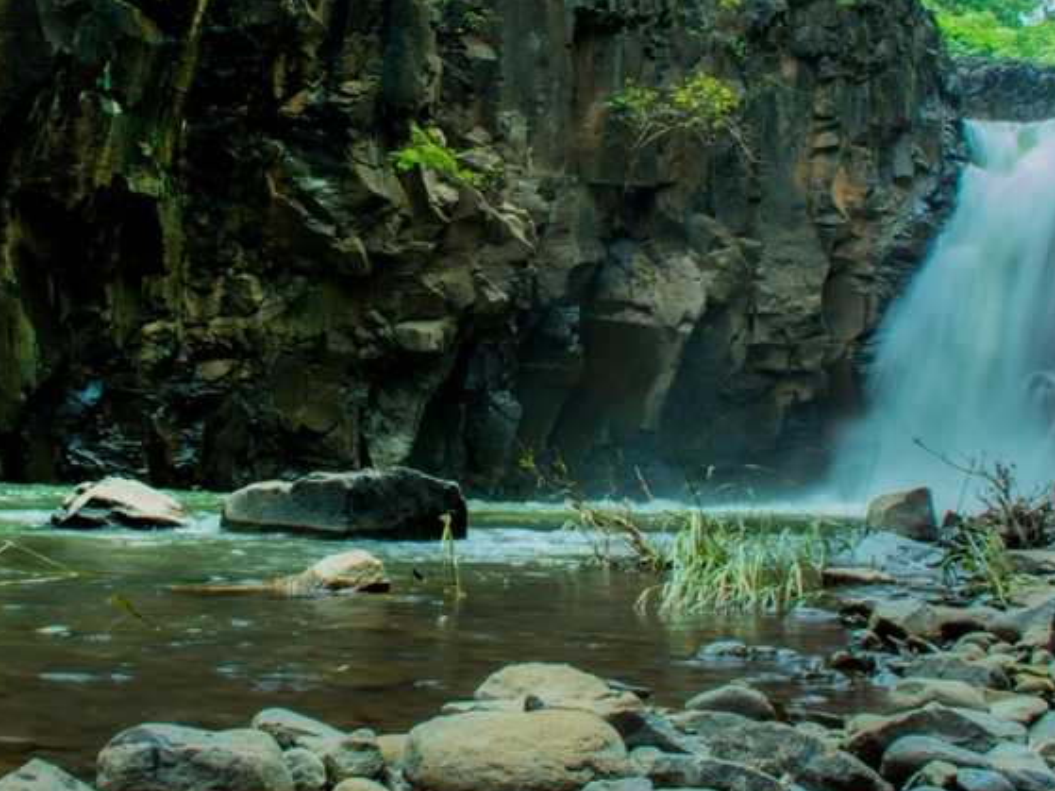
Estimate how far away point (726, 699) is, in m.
4.80
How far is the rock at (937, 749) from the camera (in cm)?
398.6
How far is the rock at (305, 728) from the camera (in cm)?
390.4
